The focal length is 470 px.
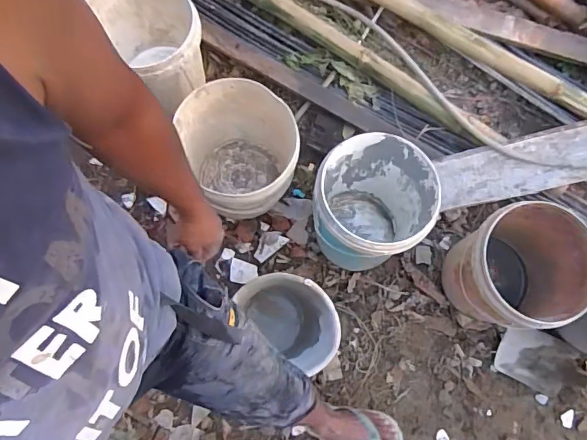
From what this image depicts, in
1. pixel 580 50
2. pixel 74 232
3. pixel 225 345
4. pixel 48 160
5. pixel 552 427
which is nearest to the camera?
pixel 48 160

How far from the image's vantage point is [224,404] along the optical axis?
778 millimetres

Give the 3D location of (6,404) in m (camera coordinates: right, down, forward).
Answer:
(-0.199, 0.128, 0.343)

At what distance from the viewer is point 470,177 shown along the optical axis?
137.2 centimetres

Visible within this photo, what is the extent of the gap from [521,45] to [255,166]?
951mm

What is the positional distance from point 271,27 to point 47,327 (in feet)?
4.645

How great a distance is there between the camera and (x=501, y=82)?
5.038ft

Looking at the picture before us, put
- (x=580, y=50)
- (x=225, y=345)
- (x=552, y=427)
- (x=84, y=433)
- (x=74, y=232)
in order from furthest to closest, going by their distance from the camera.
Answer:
(x=580, y=50) > (x=552, y=427) > (x=225, y=345) > (x=84, y=433) > (x=74, y=232)

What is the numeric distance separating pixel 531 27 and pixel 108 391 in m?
1.619

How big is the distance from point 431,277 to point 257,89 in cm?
75.6

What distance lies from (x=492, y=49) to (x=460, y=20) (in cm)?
16.8

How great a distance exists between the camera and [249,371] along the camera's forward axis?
0.756 metres

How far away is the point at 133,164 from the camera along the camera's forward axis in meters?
0.531

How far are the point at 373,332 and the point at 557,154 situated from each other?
746mm

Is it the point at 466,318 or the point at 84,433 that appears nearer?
the point at 84,433

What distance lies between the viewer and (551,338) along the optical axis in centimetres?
137.0

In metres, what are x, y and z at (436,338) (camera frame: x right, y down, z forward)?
(0.432, 0.357, 1.402)

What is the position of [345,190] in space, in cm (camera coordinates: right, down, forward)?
(16.5, -9.3, 147.8)

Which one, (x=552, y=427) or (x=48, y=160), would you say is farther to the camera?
(x=552, y=427)

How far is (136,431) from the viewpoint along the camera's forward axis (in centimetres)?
135.1

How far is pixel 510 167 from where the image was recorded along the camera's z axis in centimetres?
134.4

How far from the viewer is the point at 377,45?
1540mm
